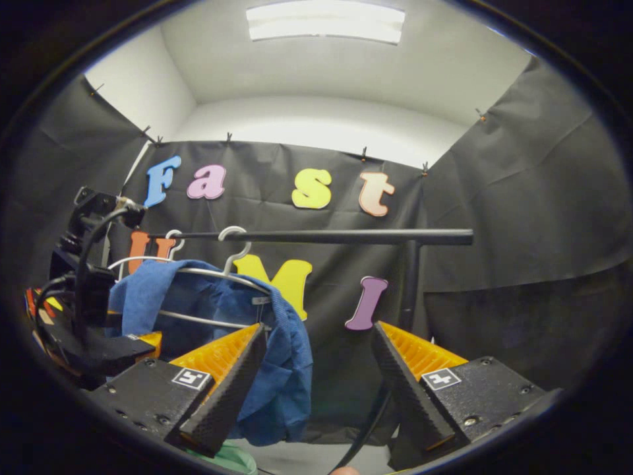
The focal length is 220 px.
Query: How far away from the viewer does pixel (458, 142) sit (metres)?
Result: 0.777 m
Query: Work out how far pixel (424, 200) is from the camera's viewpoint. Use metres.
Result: 1.114 m
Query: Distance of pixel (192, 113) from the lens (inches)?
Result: 77.4 in
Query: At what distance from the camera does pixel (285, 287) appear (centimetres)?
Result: 85.9 cm
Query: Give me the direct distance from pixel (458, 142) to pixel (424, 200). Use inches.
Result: 17.9 in
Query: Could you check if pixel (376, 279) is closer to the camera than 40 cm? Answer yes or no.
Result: no
